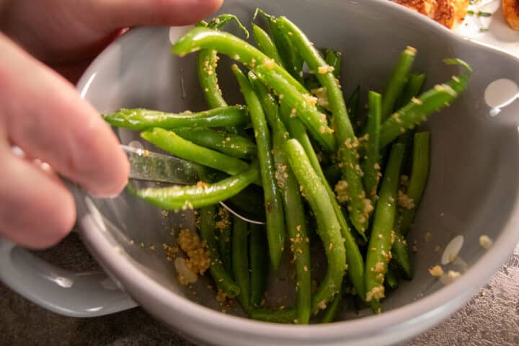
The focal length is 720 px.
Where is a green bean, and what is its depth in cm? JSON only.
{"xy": [290, 202], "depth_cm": 27.4}
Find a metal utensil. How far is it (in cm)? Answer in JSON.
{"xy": [168, 172], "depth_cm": 26.8}
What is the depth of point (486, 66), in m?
0.270
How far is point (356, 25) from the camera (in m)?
0.303
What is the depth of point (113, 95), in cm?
27.2
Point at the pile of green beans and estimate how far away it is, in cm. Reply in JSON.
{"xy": [300, 168], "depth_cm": 26.7}
